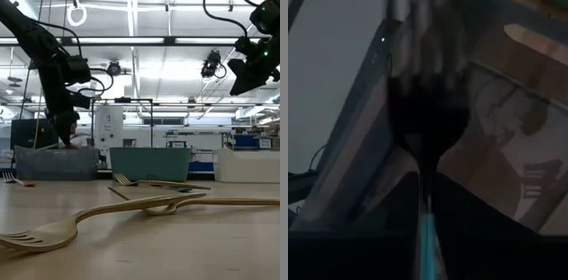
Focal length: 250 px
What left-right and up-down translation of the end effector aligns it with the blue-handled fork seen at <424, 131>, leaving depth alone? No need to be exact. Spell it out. left zero centimetres, up three centimetres
